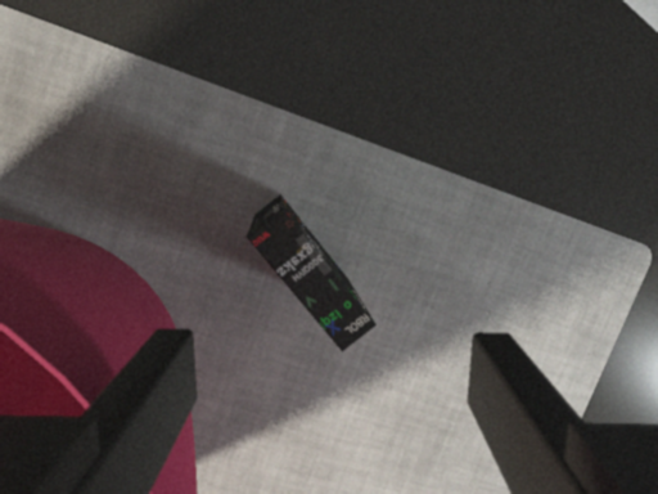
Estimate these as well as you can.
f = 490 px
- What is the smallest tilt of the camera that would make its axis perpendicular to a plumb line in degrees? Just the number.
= 78
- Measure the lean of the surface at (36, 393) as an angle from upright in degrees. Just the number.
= 90
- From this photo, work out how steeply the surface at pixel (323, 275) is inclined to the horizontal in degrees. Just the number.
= 1
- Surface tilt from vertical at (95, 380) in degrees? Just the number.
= 7
